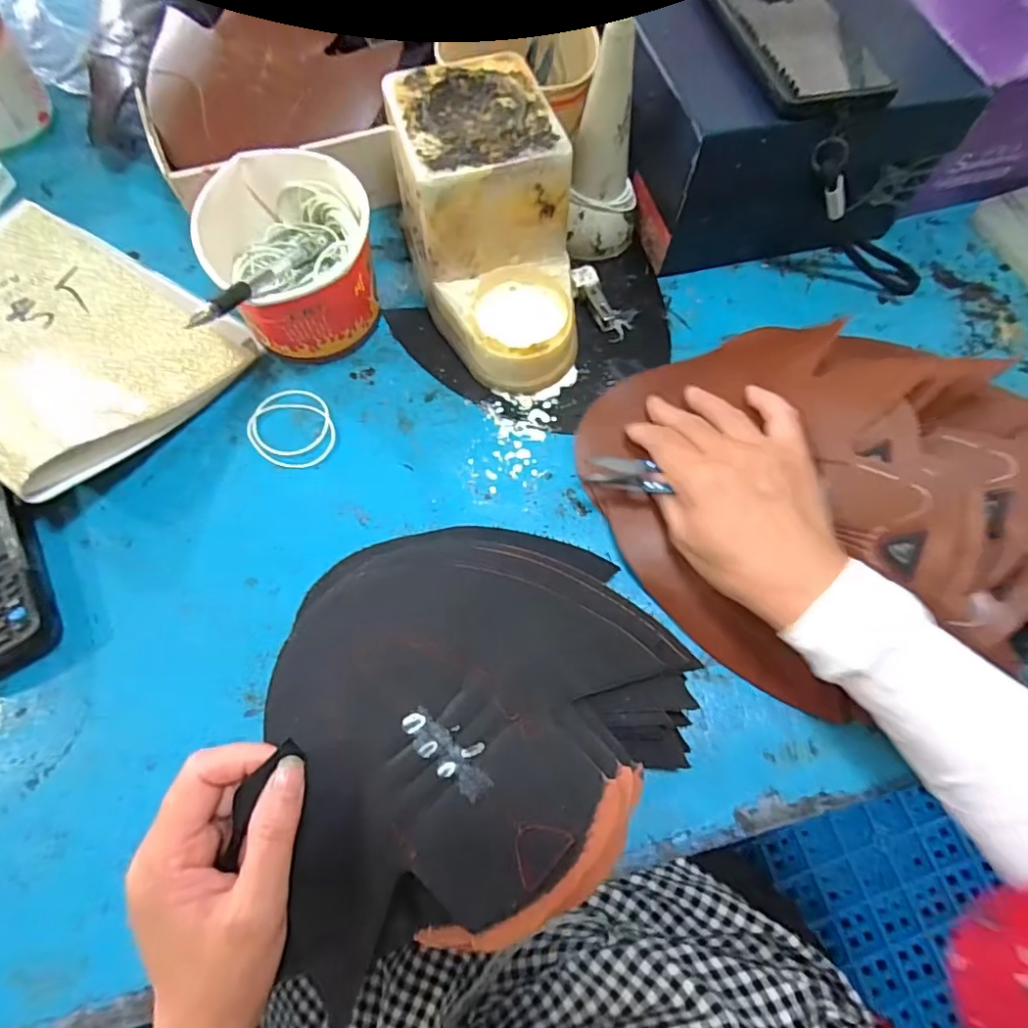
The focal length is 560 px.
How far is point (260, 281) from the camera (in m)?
0.345
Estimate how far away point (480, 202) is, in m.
0.340
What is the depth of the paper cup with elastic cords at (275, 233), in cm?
39.6
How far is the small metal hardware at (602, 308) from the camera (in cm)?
43.3
